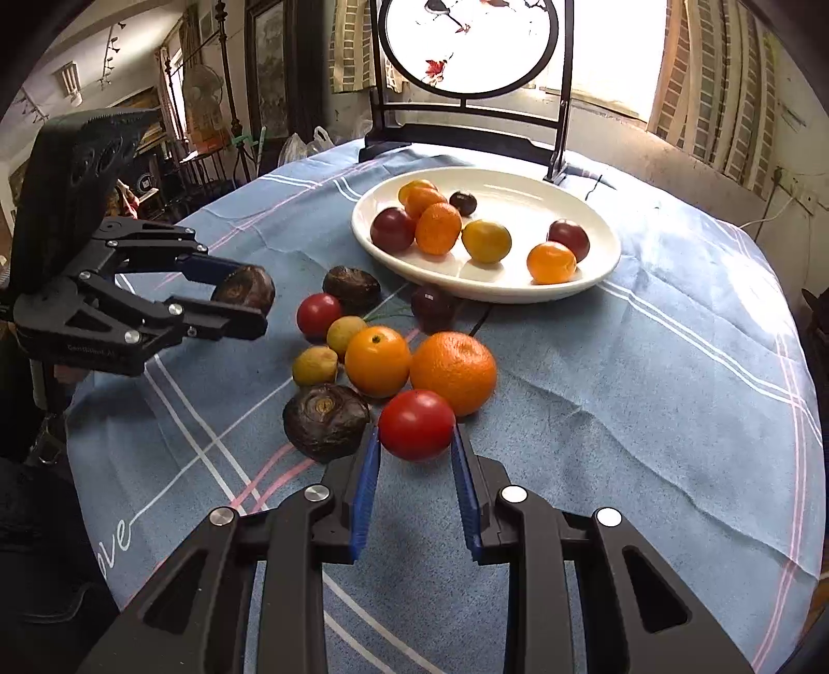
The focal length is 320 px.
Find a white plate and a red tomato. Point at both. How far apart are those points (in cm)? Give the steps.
White plate: pixel (525, 204), depth ≈ 33.1 cm
Red tomato: pixel (415, 424), depth ≈ 11.5 cm
Offset in the image plane ≈ 23.7 cm
Depth offset = 33.1 - 11.5 = 21.6 cm
Straight-line distance = √(offset in the image plane² + depth offset²) = √(23.7² + 21.6²) = 32.1 cm
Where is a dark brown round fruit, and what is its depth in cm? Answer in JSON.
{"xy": [326, 417], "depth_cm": 14.8}
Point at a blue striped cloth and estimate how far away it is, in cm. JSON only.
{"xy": [657, 394], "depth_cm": 17.2}
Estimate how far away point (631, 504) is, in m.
0.127
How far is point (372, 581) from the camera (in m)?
0.114
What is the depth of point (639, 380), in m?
0.181
